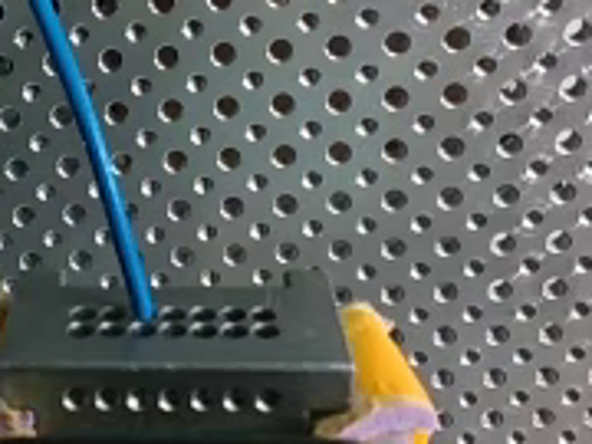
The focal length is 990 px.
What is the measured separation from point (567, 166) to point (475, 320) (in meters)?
0.070

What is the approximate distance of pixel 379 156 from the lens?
368mm

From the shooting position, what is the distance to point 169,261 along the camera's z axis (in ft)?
1.254

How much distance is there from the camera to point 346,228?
14.97 inches

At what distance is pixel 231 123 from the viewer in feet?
1.175

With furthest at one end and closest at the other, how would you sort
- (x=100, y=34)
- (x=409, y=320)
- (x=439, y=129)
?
(x=409, y=320)
(x=439, y=129)
(x=100, y=34)

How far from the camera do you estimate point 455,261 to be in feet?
1.276

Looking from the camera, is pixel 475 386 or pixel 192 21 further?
pixel 475 386

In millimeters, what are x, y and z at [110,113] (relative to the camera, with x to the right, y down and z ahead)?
(-68, -40, 357)

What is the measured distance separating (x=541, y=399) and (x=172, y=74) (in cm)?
20.0

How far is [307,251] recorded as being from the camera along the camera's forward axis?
1.259 ft

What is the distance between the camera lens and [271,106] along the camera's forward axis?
35.7 cm

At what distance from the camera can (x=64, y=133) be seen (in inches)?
14.00

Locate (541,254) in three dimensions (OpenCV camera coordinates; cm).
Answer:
(9.1, 1.2, 39.0)

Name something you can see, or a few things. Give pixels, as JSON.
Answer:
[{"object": "connector", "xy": [169, 333]}]

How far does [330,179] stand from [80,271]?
104 millimetres

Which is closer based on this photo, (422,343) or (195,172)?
(195,172)

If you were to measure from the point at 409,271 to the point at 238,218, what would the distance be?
69mm
